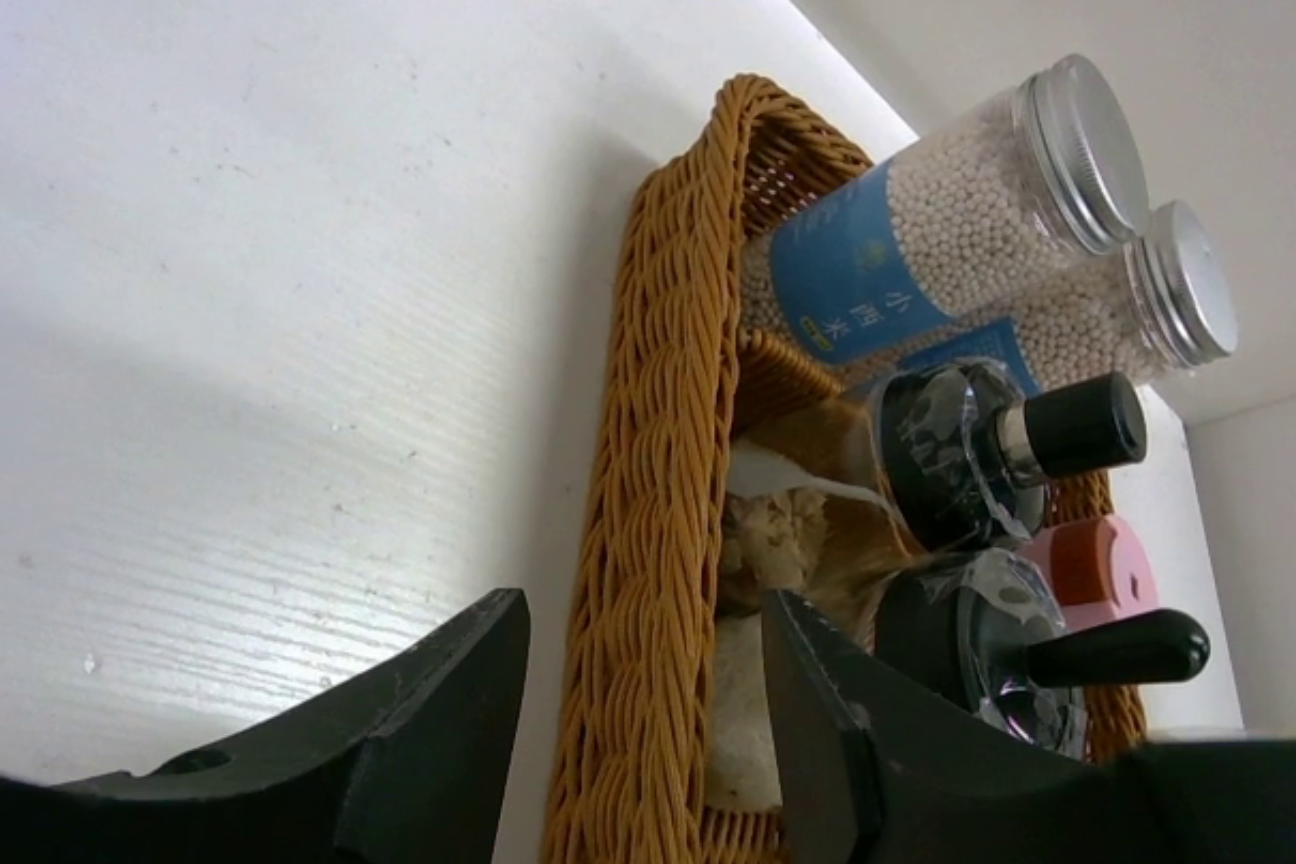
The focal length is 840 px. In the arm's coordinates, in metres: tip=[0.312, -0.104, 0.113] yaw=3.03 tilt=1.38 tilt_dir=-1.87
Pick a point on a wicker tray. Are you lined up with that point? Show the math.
Wicker tray: pixel (629, 843)
Spot straight below the gripper: (387, 694)
Offset right in the picture: about 0.048 m
Offset up in the picture: about -0.036 m
Picture right, in the arm's axes = (cos(yaw), sin(yaw)) = (cos(3.03), sin(3.03)) = (-0.994, 0.111)
Picture up, in the arm's axes = (-sin(yaw), cos(yaw)) = (-0.111, -0.994)
Move = offset right * picture right + offset up * picture up = 0.048 * (-0.994, 0.111) + (-0.036) * (-0.111, -0.994) = (-0.044, 0.041) m
Target = tip + move = (0.312, -0.104) + (-0.044, 0.041) = (0.268, -0.063) m
Length of the move = sqrt((-0.044)^2 + 0.041^2) = 0.060 m
Lined up (within 0.02 m)? 0.060 >= 0.02, so no
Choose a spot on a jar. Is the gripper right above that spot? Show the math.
Jar: pixel (1029, 187)
Spot straight below the gripper: (387, 694)
Offset right in the picture: about 0.102 m
Offset up in the picture: about 0.136 m
Picture right, in the arm's axes = (cos(yaw), sin(yaw)) = (cos(3.03), sin(3.03)) = (-0.994, 0.111)
Picture up, in the arm's axes = (-sin(yaw), cos(yaw)) = (-0.111, -0.994)
Move = offset right * picture right + offset up * picture up = 0.102 * (-0.994, 0.111) + 0.136 * (-0.111, -0.994) = (-0.116, -0.124) m
Target = tip + move = (0.312, -0.104) + (-0.116, -0.124) = (0.196, -0.228) m
Length of the move = sqrt((-0.116)^2 + (-0.124)^2) = 0.170 m
Lined up (within 0.02 m)? 0.170 >= 0.02, so no
